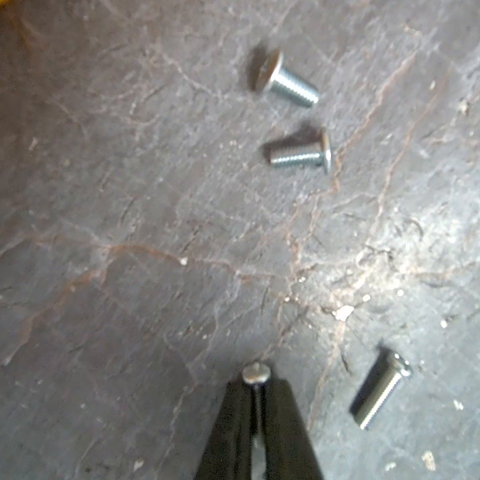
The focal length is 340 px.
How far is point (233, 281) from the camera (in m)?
0.093
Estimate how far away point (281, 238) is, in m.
0.093
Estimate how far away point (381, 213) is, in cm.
9.5
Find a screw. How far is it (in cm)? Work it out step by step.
Location: (397, 368)
Edge pixels: (355, 418), (403, 359)
Size in the image = sqrt((403 - 355)^2 + (418 - 359)^2) = 76 px
True size ≈ 2.3 cm
Depth = focal length * true size / size in the image = 340 * 2.3 / 76 = 10.3 cm
